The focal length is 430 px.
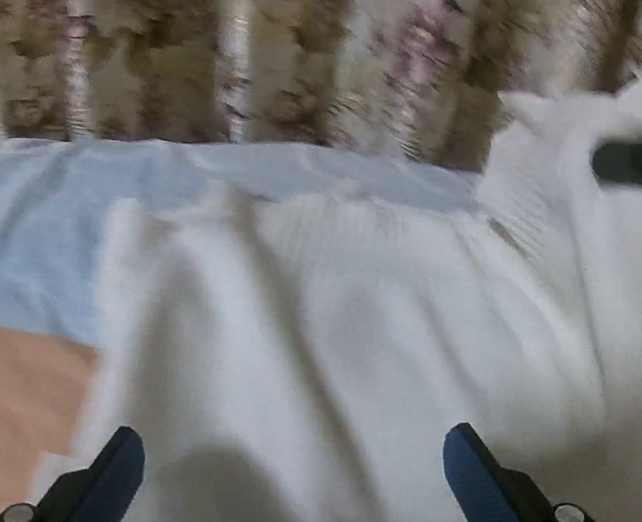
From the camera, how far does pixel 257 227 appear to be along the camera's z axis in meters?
0.252

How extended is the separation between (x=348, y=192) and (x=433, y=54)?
10.05 inches

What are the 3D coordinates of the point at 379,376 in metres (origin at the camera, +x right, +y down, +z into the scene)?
(0.026, 0.050, 0.178)

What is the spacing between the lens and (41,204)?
26.6 centimetres

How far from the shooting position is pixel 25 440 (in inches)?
5.44

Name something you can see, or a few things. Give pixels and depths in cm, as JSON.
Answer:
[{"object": "white knit sweater", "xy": [358, 352], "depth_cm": 18.6}]

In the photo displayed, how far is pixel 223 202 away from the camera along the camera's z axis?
0.855ft

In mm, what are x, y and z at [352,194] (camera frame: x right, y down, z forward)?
(25, -52, 327)

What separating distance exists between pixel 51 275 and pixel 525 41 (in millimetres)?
626

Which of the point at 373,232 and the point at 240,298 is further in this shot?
the point at 373,232

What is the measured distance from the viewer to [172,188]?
0.993 ft

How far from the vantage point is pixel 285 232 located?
256 millimetres

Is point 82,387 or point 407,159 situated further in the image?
point 407,159

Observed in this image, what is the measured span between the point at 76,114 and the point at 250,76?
0.235m

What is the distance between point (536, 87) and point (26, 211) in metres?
0.614

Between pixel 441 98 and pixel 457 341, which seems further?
pixel 441 98

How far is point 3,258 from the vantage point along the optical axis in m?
0.219

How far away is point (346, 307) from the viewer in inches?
8.20
